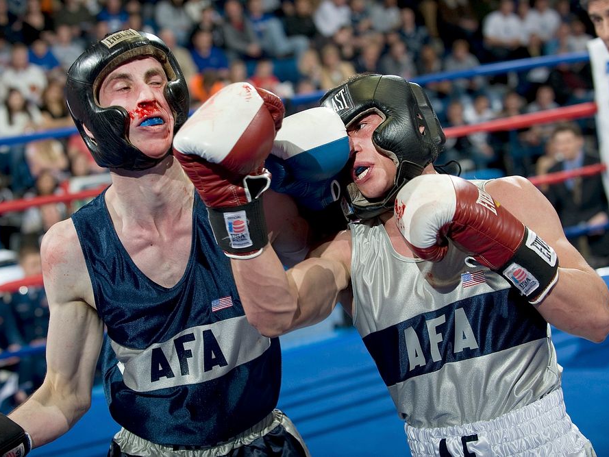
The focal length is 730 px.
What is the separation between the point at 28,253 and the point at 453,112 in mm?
4558

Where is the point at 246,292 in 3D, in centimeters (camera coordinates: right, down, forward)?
(-13, 14, 159)

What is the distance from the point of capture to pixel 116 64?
5.81ft

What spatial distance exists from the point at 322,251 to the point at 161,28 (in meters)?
7.09

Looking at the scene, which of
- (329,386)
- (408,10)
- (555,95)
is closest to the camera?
(329,386)

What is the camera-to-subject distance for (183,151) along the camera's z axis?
144cm

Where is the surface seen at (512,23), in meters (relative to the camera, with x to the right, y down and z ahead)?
(2.82, -2.78, 9.90)

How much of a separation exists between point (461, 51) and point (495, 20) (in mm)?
1090

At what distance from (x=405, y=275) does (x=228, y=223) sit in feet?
1.72

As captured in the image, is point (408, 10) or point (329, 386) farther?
point (408, 10)

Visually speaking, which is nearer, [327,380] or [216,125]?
[216,125]

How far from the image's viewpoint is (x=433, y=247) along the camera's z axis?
1.62m

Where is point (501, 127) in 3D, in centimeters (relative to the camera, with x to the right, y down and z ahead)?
(114, -58, 421)

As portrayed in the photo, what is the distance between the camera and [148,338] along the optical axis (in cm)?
181

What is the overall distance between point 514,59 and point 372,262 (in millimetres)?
8455

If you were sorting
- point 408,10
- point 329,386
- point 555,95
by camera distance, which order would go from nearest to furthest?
point 329,386, point 555,95, point 408,10

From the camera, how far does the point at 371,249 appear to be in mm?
1888

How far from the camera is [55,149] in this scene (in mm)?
6134

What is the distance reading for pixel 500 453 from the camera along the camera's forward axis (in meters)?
1.75

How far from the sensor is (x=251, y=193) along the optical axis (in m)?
1.52

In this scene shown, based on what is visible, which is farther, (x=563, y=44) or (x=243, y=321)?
(x=563, y=44)

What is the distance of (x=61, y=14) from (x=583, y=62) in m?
6.00

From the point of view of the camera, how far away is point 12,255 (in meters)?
5.00
